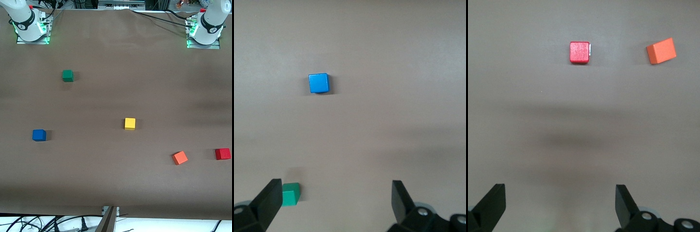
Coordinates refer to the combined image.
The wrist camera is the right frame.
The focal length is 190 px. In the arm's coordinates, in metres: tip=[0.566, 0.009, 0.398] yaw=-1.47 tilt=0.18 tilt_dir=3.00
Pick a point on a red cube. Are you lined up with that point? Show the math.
Red cube: at (579, 52)
Going straight down, the gripper lands at: (575, 102)
Error right in the image ≈ 0.015 m
Error up in the image ≈ 0.138 m
Image right, in the arm's axes = (cos(yaw), sin(yaw)) = (cos(-1.47), sin(-1.47)) = (0.101, -0.995)
Image up, in the arm's axes = (-sin(yaw), cos(yaw)) = (0.995, 0.101)
Move = error right × image right + error up × image up = 0.015 × (0.101, -0.995) + 0.138 × (0.995, 0.101) = (0.139, -0.001) m
Target = tip + move = (0.566, 0.009) + (0.139, -0.001) = (0.705, 0.008) m
Length of the move = √(0.139² + (-0.001)²) = 0.139 m
Lined up (within 0.02 m)? 0.139 ≥ 0.02, so no
